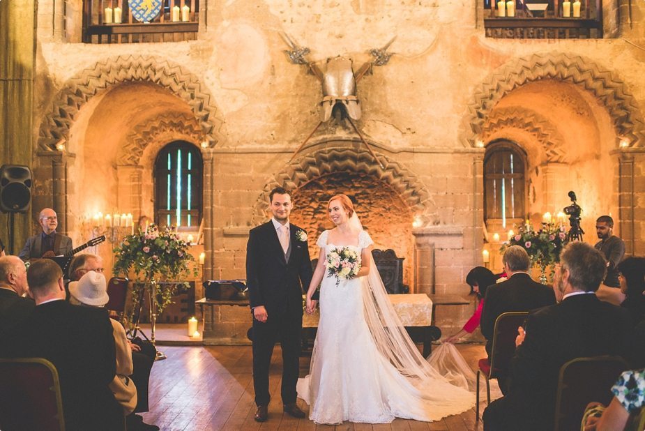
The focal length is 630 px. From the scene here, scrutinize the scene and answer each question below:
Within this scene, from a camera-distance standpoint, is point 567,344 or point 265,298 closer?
point 567,344

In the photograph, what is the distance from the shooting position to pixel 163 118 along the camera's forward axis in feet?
36.7

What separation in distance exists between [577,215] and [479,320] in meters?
3.88

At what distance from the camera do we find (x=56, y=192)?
9.23 metres

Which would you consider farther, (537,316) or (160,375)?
(160,375)

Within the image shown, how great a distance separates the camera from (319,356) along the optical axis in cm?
505

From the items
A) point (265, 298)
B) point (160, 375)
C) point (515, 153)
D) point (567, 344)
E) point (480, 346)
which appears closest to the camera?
point (567, 344)

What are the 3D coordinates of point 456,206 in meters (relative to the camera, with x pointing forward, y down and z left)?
(9.05, -0.13, -1.93)

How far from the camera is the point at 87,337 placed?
3.09m

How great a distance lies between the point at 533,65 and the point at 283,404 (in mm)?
6128

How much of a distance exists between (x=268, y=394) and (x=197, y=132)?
7.19 meters

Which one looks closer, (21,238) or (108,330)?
(108,330)

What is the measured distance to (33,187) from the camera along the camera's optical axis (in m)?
9.25

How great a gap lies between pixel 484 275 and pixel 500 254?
5.00m

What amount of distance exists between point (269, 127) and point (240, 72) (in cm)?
89

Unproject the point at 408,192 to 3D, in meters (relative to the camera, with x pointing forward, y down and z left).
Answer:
(9.04, -0.34, -1.24)

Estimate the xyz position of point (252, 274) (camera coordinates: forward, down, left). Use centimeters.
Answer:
(507, 47, 56)

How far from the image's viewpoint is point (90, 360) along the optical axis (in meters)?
3.10

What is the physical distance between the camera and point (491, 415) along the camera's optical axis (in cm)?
335

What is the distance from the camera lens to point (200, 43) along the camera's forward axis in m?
9.13

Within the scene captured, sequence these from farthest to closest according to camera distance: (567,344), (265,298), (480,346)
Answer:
1. (480,346)
2. (265,298)
3. (567,344)

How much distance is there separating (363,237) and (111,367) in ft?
8.34

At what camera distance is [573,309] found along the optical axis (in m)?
2.93
